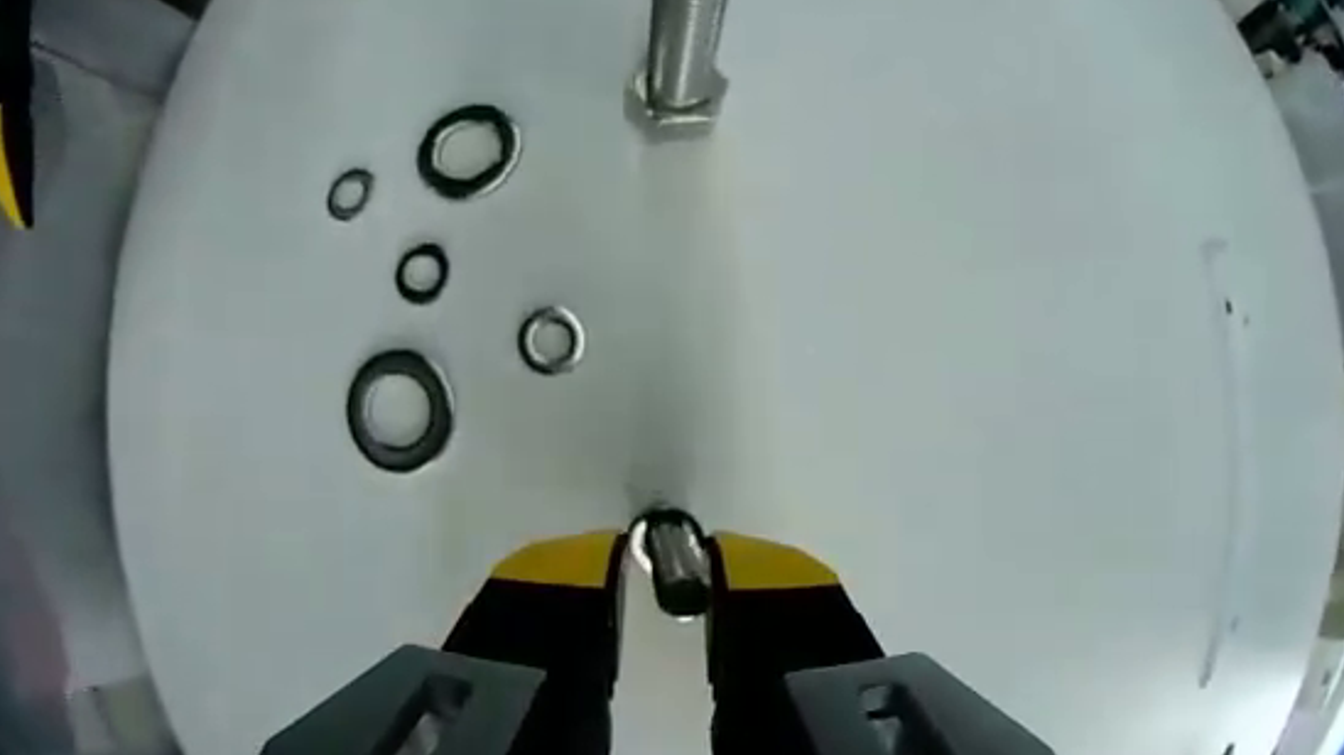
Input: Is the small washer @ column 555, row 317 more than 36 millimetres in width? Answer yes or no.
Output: No.
